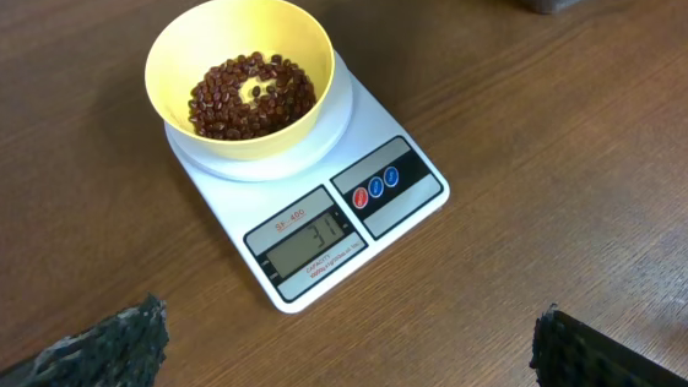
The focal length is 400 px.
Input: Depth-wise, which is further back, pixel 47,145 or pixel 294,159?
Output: Pixel 47,145
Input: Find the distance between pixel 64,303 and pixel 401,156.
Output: ~10.2 inches
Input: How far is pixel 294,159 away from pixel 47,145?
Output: ~8.3 inches
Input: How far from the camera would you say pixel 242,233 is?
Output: ~10.8 inches
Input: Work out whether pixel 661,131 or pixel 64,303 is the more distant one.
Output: Pixel 661,131
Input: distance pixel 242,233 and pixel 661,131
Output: ~14.6 inches
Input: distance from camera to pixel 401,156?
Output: ~12.0 inches
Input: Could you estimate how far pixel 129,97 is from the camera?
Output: ~13.7 inches
